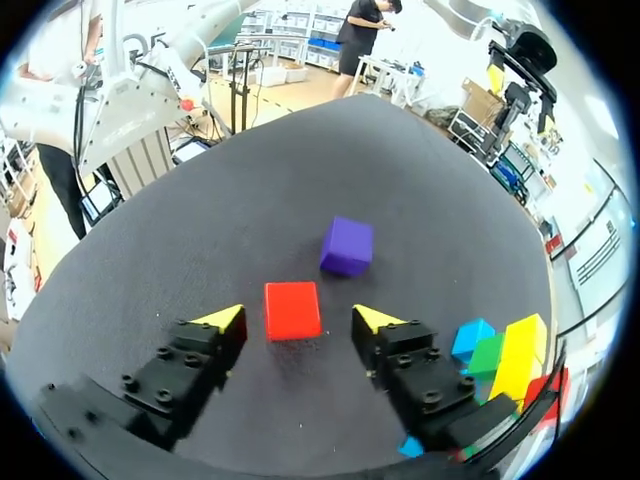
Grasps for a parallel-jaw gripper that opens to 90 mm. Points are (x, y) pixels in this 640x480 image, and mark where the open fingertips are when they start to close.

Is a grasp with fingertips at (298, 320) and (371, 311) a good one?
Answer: No

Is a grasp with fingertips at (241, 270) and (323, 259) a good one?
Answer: No

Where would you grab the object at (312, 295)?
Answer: [[249, 319], [328, 313]]

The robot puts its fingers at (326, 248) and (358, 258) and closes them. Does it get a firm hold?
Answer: No

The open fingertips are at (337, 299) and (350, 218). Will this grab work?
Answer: Yes

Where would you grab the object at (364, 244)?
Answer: [[308, 244], [373, 261]]

